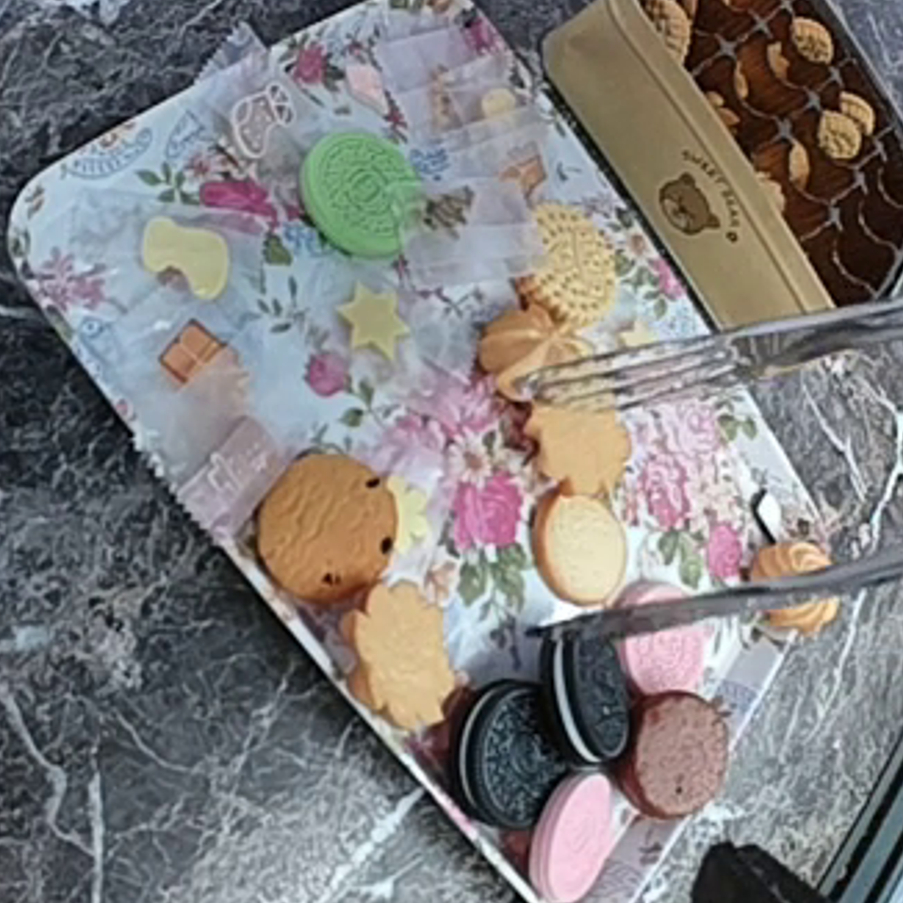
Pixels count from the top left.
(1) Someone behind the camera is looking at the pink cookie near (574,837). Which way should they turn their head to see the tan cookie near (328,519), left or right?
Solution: left
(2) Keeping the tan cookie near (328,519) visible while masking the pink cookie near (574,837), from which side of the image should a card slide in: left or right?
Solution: right
